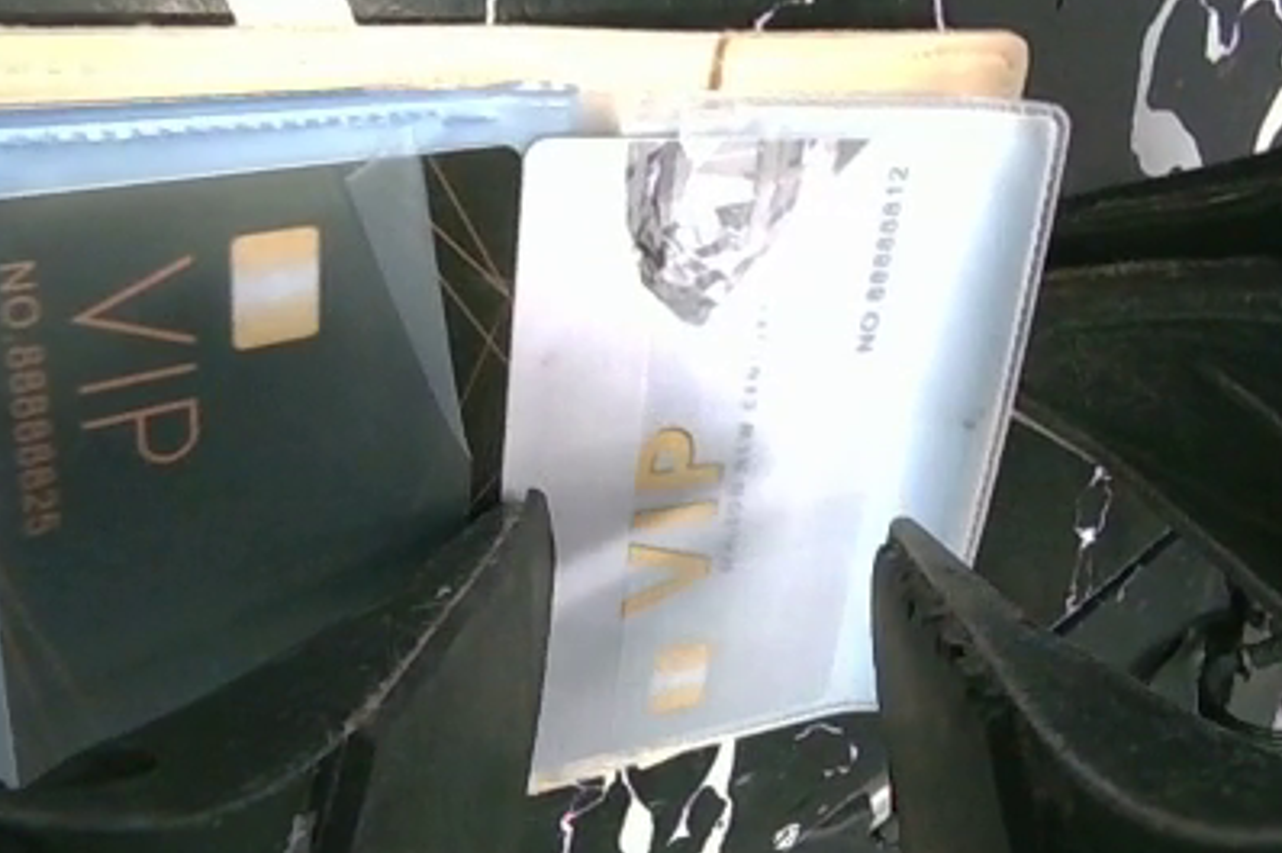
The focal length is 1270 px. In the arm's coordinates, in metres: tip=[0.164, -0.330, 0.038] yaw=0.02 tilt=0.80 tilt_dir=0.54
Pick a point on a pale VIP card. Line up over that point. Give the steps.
Pale VIP card: pixel (755, 374)
Going straight down, the gripper lands at: (640, 499)
Offset right in the image ≈ 0.017 m
Offset up in the image ≈ 0.013 m
Image right, in the arm's axes = (cos(yaw), sin(yaw)) = (cos(0.02), sin(0.02)) = (1.000, 0.020)
Image up, in the arm's axes = (-sin(yaw), cos(yaw)) = (-0.020, 1.000)
Move = offset right × image right + offset up × image up = 0.017 × (1.000, 0.020) + 0.013 × (-0.020, 1.000) = (0.017, 0.013) m
Target = tip + move = (0.164, -0.330) + (0.017, 0.013) = (0.181, -0.317) m
Distance to move = √(0.017² + 0.013²) = 0.021 m
Lined up already (within 0.02 m)? 0.021 ≥ 0.02, so no
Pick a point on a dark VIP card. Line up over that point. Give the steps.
Dark VIP card: pixel (239, 374)
Going straight down, the gripper lands at: (640, 499)
Offset right in the image ≈ -0.044 m
Offset up in the image ≈ 0.033 m
Image right, in the arm's axes = (cos(yaw), sin(yaw)) = (cos(0.02), sin(0.02)) = (1.000, 0.020)
Image up, in the arm's axes = (-sin(yaw), cos(yaw)) = (-0.020, 1.000)
Move = offset right × image right + offset up × image up = -0.044 × (1.000, 0.020) + 0.033 × (-0.020, 1.000) = (-0.045, 0.032) m
Target = tip + move = (0.164, -0.330) + (-0.045, 0.032) = (0.119, -0.298) m
Distance to move = √((-0.045)² + 0.032²) = 0.055 m
Lined up already (within 0.02 m)? 0.055 ≥ 0.02, so no
